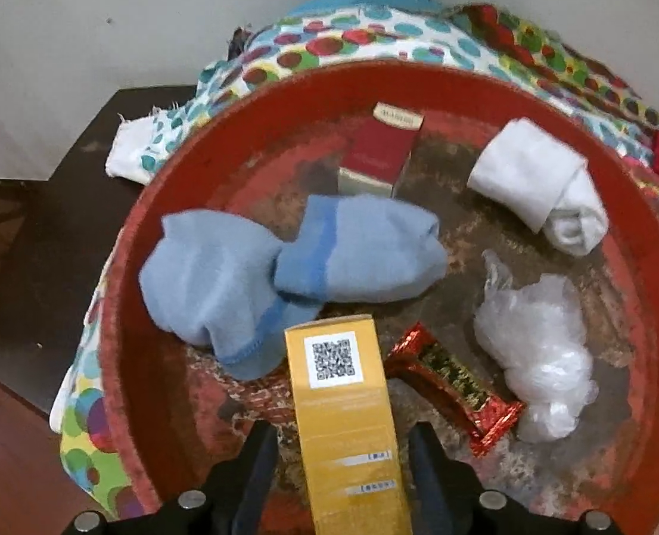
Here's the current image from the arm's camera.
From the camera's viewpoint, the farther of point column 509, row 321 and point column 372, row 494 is point column 509, row 321.
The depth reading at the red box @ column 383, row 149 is 18.5 centimeters.
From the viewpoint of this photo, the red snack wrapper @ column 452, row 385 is 14.0 centimeters away.
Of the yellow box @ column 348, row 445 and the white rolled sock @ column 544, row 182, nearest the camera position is the yellow box.
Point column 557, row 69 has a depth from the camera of 29.4 centimeters.
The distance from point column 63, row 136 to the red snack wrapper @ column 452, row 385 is 97.9 centimeters.
